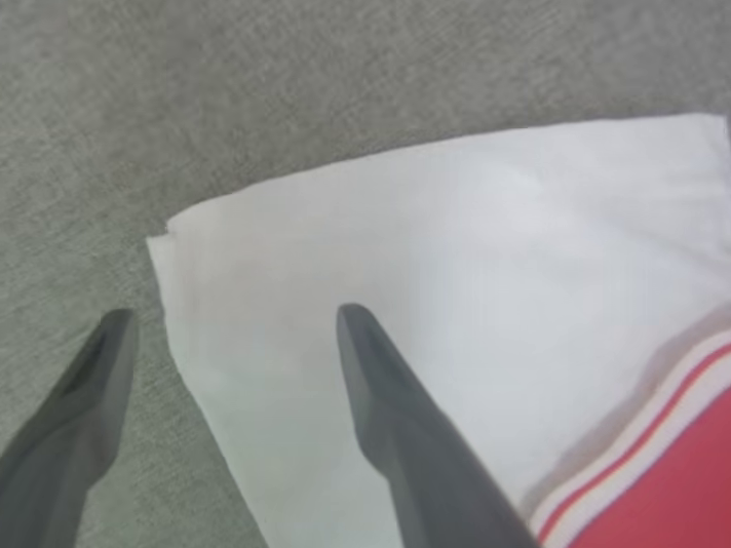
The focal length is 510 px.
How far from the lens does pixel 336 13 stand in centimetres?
12.4

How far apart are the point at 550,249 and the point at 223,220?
0.275 ft

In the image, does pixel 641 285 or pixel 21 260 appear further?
pixel 641 285

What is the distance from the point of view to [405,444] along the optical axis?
0.249 feet

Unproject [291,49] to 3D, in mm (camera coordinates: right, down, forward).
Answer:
(-18, -55, 123)

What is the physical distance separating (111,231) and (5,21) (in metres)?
0.059

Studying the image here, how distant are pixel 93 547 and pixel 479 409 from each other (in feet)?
0.369

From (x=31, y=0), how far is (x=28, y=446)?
11.0 cm

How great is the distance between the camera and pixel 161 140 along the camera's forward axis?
0.119 meters

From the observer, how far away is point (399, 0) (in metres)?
0.127

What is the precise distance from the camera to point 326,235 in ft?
0.420

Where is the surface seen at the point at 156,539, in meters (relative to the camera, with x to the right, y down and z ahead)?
(-0.057, 0.074, 0.129)

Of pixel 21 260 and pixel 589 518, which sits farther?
pixel 589 518

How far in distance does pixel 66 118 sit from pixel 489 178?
0.106m

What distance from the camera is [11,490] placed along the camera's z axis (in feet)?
0.193

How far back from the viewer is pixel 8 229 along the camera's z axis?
0.113 metres

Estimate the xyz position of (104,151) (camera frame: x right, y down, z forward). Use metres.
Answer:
(-0.064, -0.031, 0.116)

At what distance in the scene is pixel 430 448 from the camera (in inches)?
2.93

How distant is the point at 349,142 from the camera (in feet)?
0.418

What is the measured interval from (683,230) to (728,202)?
1.4 centimetres

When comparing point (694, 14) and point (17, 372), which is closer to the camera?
point (17, 372)
